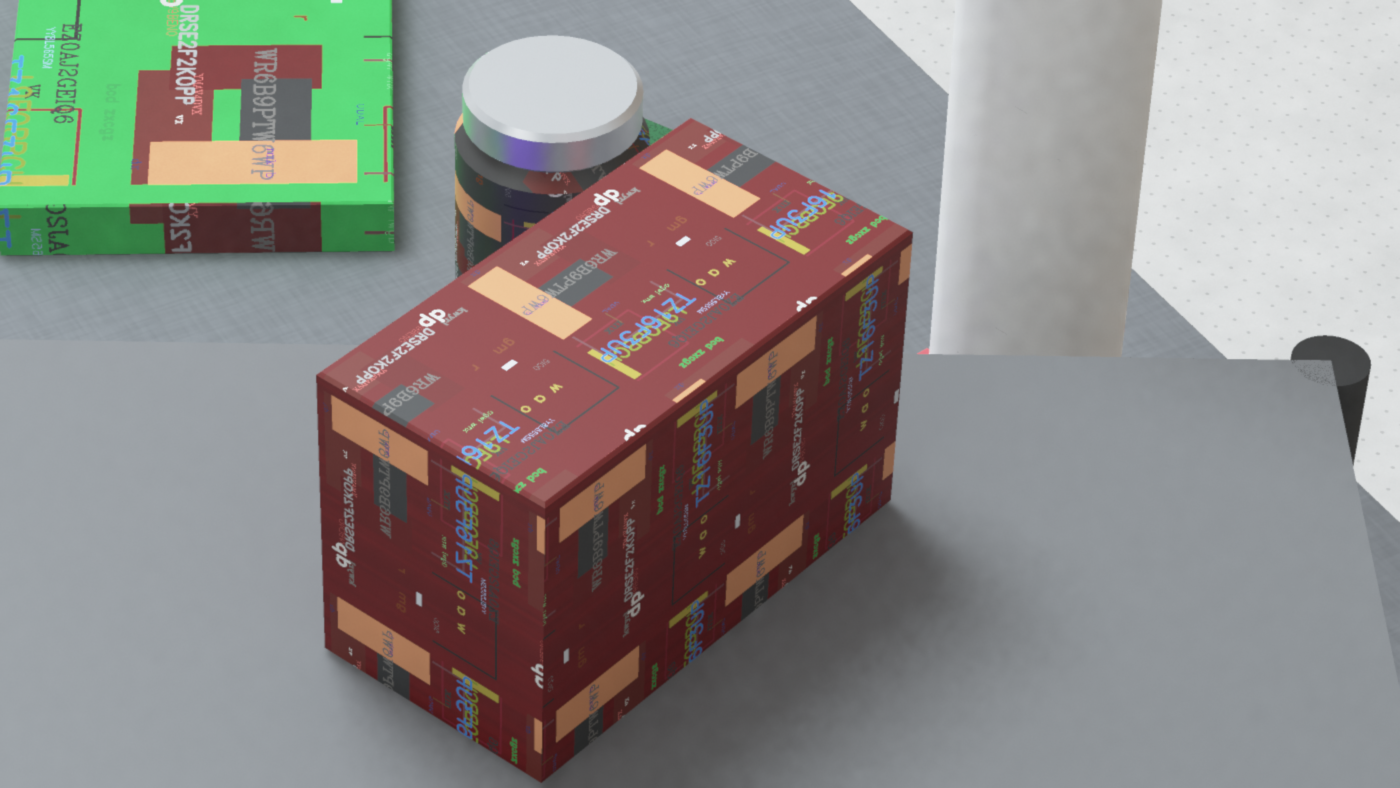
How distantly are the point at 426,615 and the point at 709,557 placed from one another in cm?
6.3

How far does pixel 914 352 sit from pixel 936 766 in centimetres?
55.1

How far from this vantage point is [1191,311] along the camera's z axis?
2.537 metres

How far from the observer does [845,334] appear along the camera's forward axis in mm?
896

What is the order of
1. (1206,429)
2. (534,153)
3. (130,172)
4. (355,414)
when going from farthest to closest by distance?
1. (130,172)
2. (534,153)
3. (1206,429)
4. (355,414)

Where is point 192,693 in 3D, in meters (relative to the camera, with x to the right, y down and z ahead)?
(-0.108, 0.064, 0.894)

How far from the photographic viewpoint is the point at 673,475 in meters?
0.863

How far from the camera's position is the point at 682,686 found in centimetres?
90.1

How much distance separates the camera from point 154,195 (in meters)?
1.444

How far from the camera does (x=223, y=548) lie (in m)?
0.930

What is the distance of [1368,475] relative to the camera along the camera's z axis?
2425mm

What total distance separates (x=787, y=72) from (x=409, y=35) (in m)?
0.142

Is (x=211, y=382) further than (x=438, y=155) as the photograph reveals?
No

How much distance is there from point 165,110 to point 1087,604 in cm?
63.8

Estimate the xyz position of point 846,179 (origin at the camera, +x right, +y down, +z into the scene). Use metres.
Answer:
(0.052, -0.077, 1.502)

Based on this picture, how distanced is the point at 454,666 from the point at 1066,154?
250 millimetres

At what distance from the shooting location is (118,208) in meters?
1.440

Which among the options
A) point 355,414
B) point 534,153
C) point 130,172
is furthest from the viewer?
point 130,172

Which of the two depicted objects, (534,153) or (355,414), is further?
(534,153)

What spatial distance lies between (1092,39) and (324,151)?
500 mm

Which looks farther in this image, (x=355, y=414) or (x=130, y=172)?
(x=130, y=172)

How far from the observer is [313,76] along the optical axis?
1501 millimetres

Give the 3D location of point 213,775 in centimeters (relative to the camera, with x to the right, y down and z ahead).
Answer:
(-10.2, 8.0, 87.6)
